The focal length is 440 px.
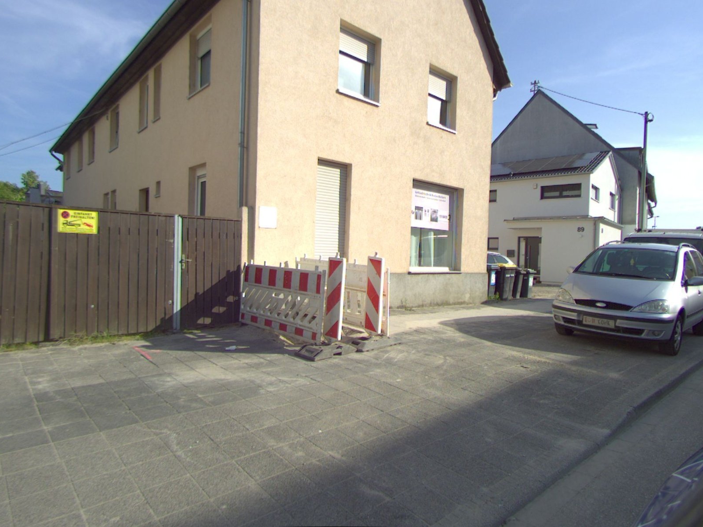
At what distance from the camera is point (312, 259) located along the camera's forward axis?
7521 mm

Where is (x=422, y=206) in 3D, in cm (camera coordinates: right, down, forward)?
(173, -134, 1068)

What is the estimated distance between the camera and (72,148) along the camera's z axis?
20.2m

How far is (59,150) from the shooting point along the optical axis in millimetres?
21654

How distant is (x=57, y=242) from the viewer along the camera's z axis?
5492mm

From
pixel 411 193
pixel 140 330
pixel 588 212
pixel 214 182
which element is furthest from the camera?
pixel 588 212

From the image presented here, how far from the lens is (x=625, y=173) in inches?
1104

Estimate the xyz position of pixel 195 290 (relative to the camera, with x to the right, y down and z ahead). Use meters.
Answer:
(-2.44, 0.41, 6.74)

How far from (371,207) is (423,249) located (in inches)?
95.9

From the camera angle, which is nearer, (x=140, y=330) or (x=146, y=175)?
(x=140, y=330)

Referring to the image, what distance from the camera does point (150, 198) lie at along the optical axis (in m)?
11.6

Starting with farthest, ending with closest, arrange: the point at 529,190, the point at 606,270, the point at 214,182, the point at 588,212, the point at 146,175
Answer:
the point at 529,190, the point at 588,212, the point at 146,175, the point at 214,182, the point at 606,270

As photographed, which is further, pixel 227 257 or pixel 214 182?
pixel 214 182

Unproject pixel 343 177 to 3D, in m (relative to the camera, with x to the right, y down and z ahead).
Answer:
(-0.16, -1.67, 8.82)

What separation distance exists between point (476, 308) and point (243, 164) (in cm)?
643

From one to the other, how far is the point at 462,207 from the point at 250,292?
653 centimetres

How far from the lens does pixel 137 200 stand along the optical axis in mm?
12325

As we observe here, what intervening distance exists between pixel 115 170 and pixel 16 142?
8.91ft

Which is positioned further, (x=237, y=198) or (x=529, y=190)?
(x=529, y=190)

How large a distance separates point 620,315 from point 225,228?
624 centimetres

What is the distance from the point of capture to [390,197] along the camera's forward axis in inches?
376

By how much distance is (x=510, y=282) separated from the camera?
43.8 feet

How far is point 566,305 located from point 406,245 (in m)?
3.64
